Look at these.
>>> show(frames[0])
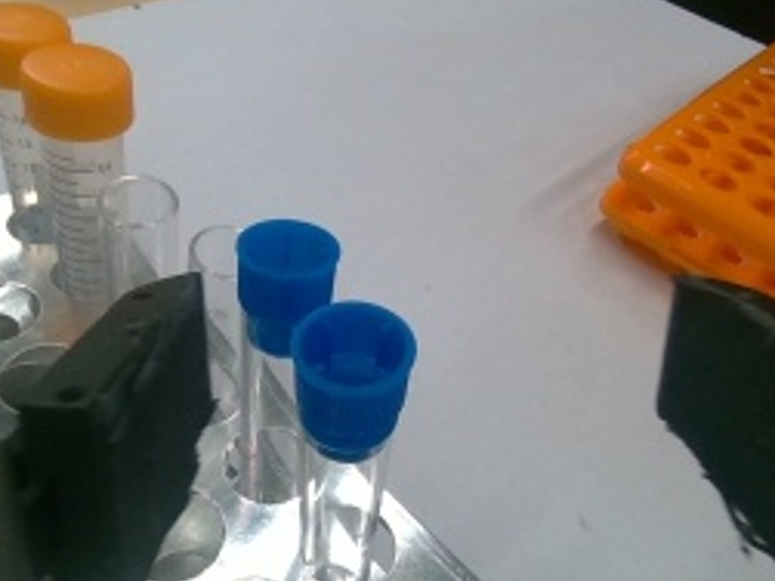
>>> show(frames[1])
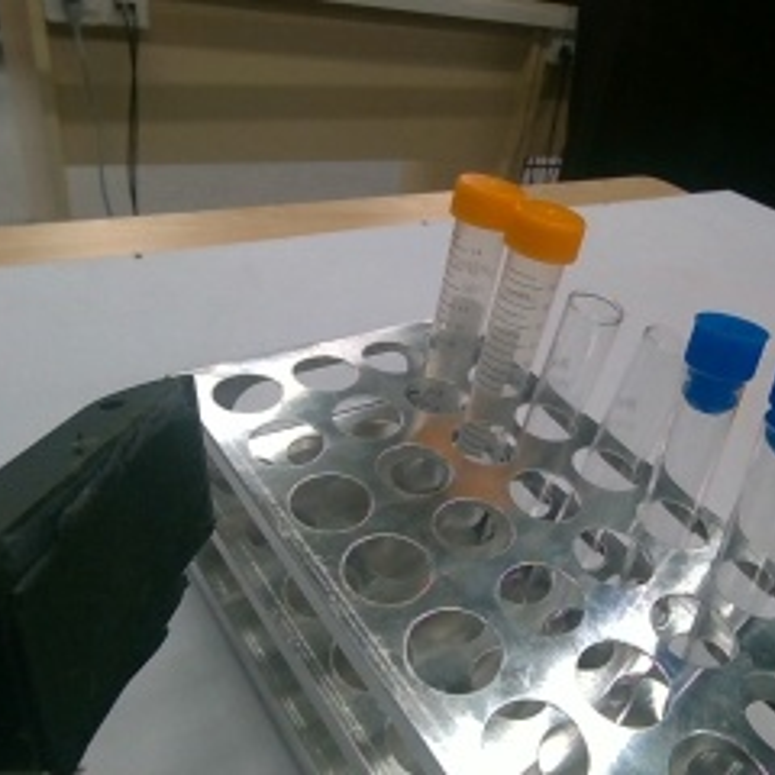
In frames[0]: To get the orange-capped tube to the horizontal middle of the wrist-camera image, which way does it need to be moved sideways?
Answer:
Right.
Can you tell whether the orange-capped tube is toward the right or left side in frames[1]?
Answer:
Right.
